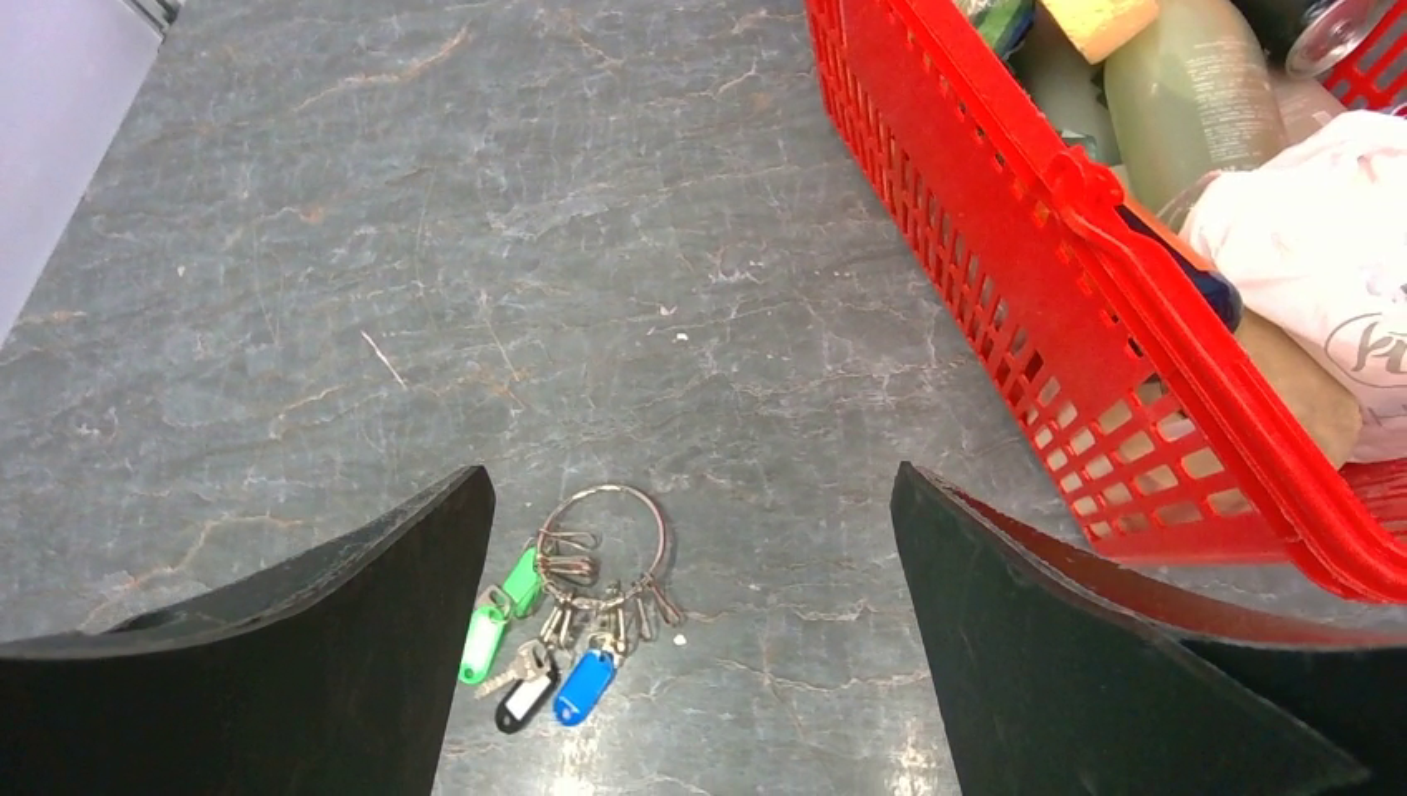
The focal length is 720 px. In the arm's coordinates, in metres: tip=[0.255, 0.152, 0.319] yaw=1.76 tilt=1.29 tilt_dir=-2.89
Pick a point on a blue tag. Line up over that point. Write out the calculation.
Blue tag: pixel (588, 680)
Spot straight below the gripper: (792, 622)
Offset right in the picture ≈ -0.124 m
Offset up in the picture ≈ -0.031 m
Picture right, in the arm's axes = (cos(yaw), sin(yaw)) = (cos(1.76), sin(1.76)) = (-0.188, 0.982)
Picture up, in the arm's axes = (-sin(yaw), cos(yaw)) = (-0.982, -0.188)
Move = offset right * picture right + offset up * picture up = -0.124 * (-0.188, 0.982) + (-0.031) * (-0.982, -0.188) = (0.054, -0.116) m
Goal = tip + move = (0.255, 0.152) + (0.054, -0.116) = (0.309, 0.036) m
Distance to move = sqrt(0.054^2 + (-0.116)^2) = 0.128 m
Already lined up (within 0.02 m)? 0.128 >= 0.02, so no
